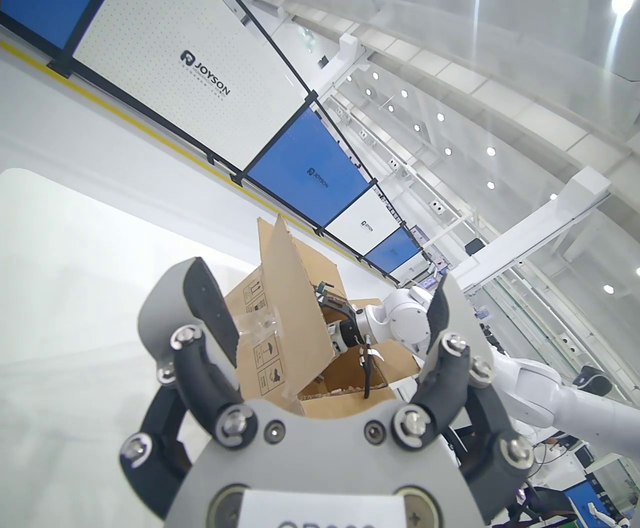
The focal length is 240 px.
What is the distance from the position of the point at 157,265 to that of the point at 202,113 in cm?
210.4

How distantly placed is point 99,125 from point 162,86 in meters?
0.596

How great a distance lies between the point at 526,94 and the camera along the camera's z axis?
647.4 centimetres

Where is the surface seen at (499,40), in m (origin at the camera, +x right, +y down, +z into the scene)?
(4.789, -6.238, 5.971)

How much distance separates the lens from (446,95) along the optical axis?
817.1cm

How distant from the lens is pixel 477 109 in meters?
7.590

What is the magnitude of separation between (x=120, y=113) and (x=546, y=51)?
9005 millimetres

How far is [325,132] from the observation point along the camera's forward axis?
249.8 centimetres

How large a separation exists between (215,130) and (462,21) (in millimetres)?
8776

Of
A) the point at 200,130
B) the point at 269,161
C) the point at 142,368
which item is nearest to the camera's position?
the point at 142,368

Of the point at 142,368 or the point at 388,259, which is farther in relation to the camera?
the point at 388,259

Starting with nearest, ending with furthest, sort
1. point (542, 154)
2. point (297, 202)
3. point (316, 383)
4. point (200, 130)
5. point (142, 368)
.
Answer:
point (142, 368), point (316, 383), point (200, 130), point (297, 202), point (542, 154)

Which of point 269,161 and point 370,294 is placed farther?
point 370,294

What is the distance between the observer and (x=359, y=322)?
45.9 centimetres

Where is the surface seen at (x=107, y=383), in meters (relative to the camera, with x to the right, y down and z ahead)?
(-0.275, 0.149, 0.281)

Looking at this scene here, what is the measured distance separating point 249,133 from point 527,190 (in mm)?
9072

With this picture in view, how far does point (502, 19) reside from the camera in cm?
549.3

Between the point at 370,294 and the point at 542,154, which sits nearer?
the point at 370,294

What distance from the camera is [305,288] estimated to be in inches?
11.64

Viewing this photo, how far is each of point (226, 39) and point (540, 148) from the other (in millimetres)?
8795

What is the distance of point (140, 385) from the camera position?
1.009ft

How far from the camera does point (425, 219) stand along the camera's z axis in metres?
8.888

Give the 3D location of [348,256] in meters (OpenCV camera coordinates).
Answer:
(0.407, -0.144, 4.319)
